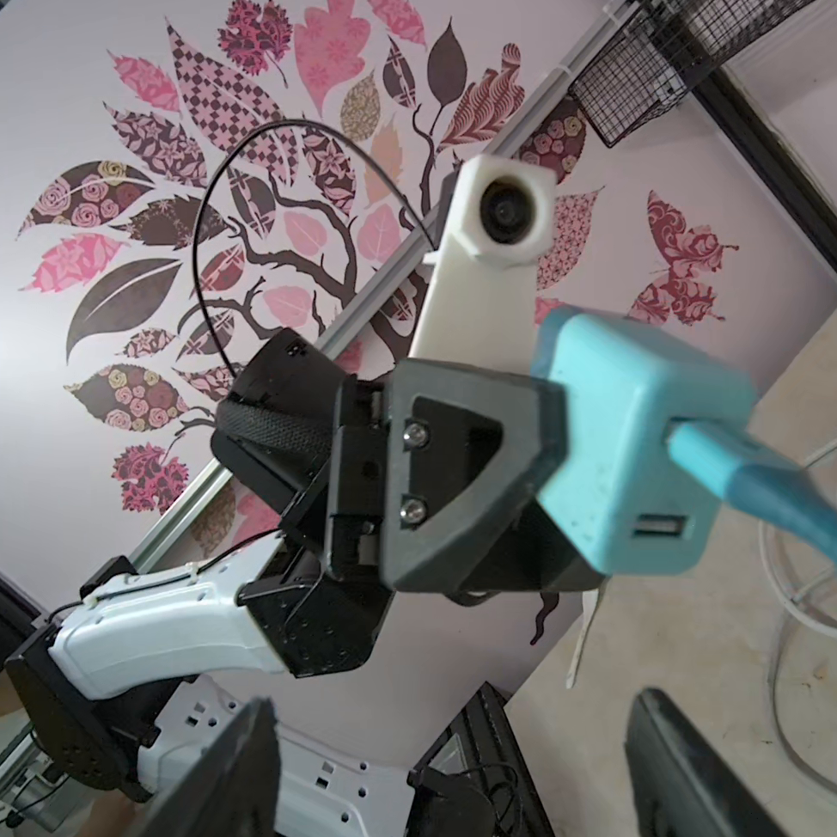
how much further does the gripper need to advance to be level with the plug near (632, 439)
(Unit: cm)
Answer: 2.3 cm
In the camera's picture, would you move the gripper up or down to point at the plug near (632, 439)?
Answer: up
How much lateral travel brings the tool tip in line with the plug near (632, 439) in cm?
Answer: 3.2 cm to the right
